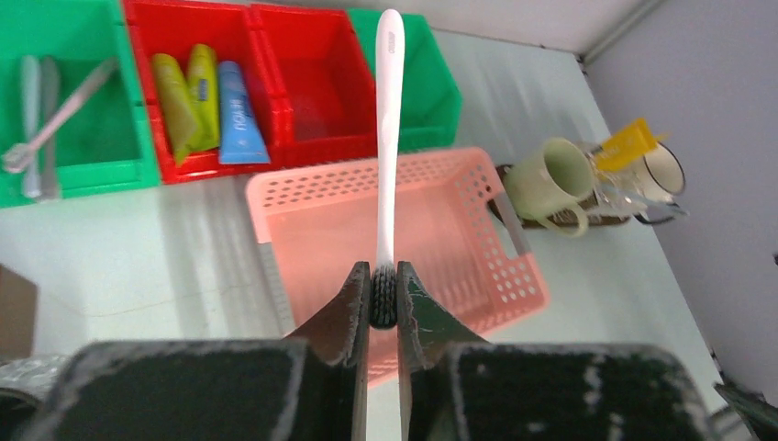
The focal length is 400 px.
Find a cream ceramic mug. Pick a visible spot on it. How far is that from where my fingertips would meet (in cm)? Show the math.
Where the fingertips would meet: at (387, 271), depth ≈ 14.9 cm
Cream ceramic mug: at (550, 181), depth ≈ 48.0 cm
Ahead = object depth - fingertip depth = 48.0 - 14.9 = 33.1 cm
Right of the fingertips ≈ 19.4 cm
Down from the fingertips ≈ -6.7 cm
Total distance = √(ahead² + right² + down²) = √(33.1² + 19.4² + (-6.7)²) = 38.9 cm
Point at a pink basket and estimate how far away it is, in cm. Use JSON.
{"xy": [312, 202], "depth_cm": 45.3}
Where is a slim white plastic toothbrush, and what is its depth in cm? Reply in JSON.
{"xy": [17, 156], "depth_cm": 31.1}
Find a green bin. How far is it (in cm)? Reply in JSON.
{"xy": [430, 92], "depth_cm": 55.9}
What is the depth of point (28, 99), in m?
0.363
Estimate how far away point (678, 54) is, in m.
0.732
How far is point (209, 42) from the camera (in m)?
0.453
